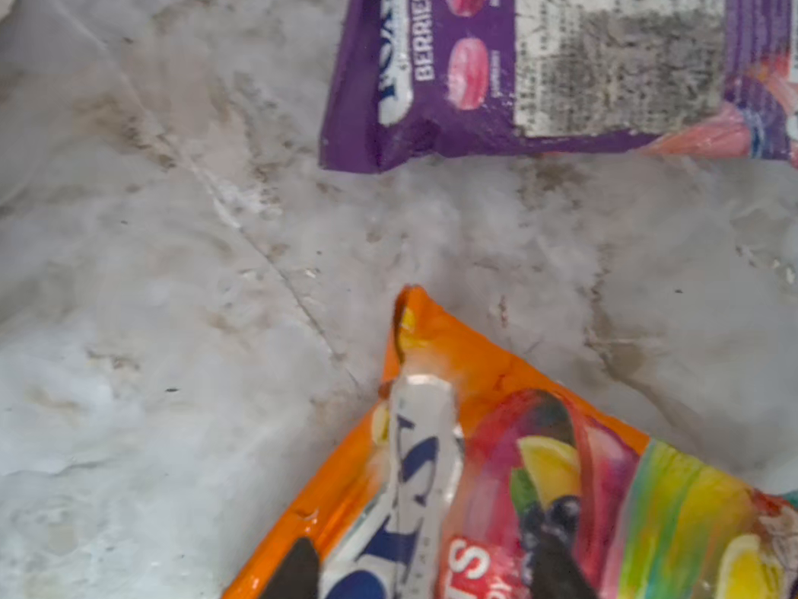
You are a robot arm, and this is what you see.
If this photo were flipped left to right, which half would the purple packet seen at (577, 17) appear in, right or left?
Left

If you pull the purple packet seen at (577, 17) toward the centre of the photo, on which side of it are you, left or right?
Left

